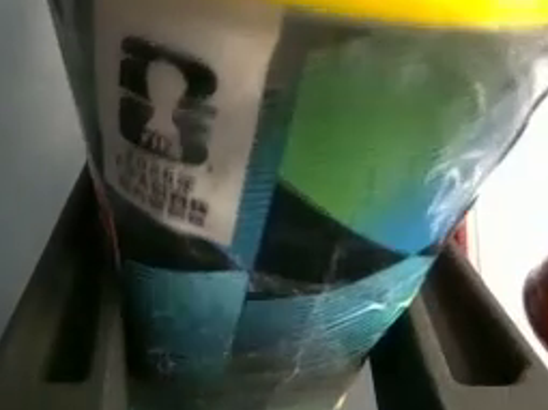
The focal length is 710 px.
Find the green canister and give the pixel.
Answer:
(286, 211)

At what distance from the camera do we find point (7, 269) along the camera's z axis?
0.252 meters

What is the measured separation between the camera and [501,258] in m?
0.313

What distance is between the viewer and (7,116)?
0.303 m

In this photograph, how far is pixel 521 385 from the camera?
84mm

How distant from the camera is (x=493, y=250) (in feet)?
1.035
